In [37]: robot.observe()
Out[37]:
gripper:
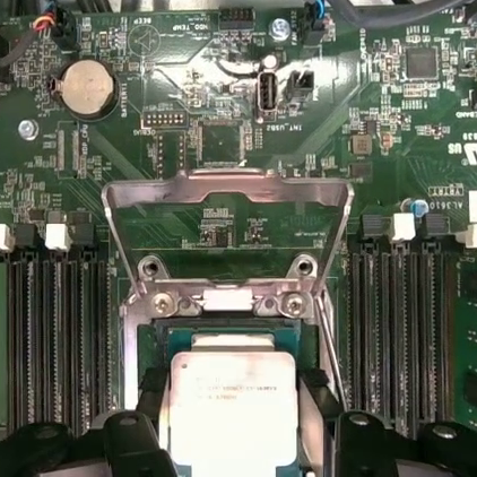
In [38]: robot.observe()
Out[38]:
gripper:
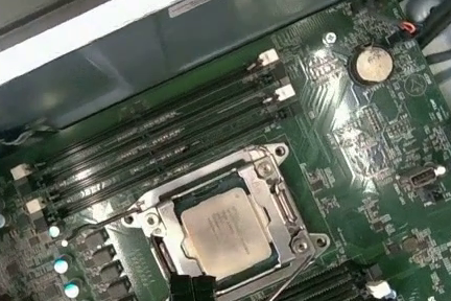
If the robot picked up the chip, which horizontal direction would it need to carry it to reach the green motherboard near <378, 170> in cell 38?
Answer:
Right
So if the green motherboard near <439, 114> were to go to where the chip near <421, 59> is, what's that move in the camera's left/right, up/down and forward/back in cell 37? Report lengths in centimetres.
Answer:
Left by 0.6 centimeters, then up by 2.0 centimeters, then forward by 0.1 centimeters
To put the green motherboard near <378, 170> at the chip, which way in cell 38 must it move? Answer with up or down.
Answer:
Down
